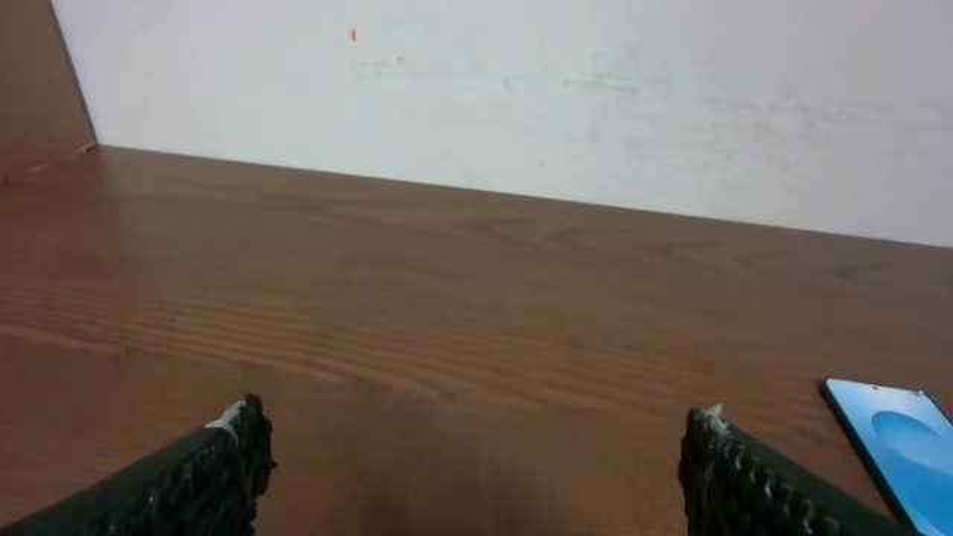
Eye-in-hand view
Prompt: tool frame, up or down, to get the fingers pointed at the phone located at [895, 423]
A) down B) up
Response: A

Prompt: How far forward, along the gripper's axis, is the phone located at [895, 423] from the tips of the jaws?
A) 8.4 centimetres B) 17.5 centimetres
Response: B

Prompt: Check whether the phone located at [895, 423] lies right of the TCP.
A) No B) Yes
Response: B

